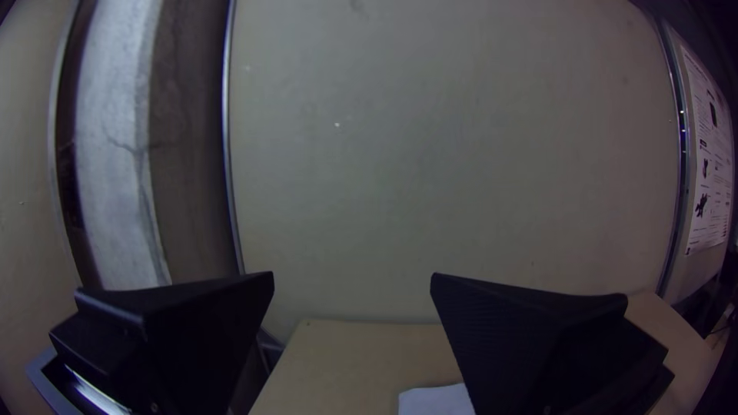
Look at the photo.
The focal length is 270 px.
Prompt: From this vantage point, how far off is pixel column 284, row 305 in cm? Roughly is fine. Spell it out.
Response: Sixty-eight centimetres.

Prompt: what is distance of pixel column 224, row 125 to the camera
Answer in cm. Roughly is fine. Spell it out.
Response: Sixty centimetres.

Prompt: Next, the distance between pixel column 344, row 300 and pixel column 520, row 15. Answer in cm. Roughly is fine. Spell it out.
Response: Eighty-seven centimetres.

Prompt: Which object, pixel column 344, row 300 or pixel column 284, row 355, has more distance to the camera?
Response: Pixel column 344, row 300.

